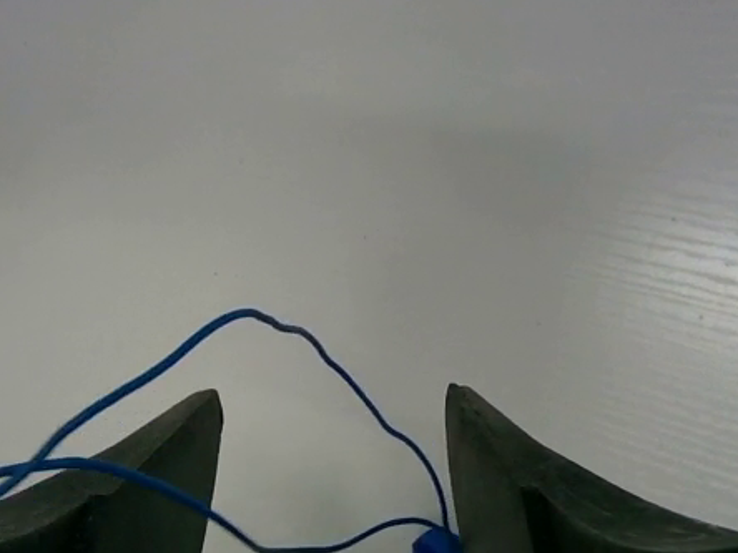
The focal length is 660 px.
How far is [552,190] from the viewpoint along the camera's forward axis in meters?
0.22

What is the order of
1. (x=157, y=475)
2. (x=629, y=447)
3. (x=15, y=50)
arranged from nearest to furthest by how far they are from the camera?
(x=157, y=475), (x=629, y=447), (x=15, y=50)

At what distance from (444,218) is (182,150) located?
12.2 centimetres

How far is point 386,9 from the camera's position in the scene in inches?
10.10

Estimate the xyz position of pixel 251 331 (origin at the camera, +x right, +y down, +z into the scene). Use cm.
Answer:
(-4.5, 2.1, 25.0)

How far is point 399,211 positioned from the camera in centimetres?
23.7

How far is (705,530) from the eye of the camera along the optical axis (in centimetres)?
7.0

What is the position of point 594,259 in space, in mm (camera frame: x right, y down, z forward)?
(71, -5, 208)

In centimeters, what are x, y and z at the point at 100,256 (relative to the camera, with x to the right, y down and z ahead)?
(-11.8, -0.9, 28.7)

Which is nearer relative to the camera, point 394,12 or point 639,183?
point 639,183

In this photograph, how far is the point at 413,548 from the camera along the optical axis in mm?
206

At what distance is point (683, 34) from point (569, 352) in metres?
0.11

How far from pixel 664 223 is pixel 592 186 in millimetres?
25

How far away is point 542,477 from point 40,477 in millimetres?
253

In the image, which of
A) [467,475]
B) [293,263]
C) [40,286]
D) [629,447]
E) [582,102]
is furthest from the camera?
[40,286]

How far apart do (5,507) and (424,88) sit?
0.659 ft

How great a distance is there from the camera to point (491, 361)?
214mm

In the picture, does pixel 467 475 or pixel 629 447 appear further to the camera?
pixel 629 447

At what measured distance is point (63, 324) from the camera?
288 mm

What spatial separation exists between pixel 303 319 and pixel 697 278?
0.431 feet

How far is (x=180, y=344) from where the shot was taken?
0.848 ft

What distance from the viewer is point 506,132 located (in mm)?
228

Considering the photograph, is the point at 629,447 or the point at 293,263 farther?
the point at 293,263
